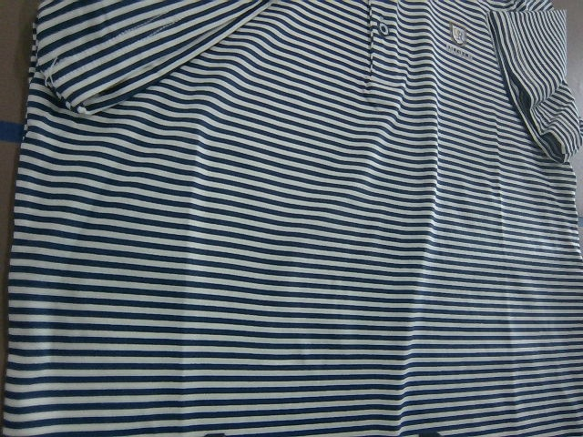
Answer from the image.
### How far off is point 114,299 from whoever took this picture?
216 mm.

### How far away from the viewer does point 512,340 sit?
345 mm.

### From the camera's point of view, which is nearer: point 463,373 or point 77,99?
Point 77,99.

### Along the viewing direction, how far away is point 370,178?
302 mm.

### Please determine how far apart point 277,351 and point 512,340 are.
212 mm.

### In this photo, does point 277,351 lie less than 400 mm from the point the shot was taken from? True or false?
True.

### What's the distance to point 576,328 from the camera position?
387 mm.

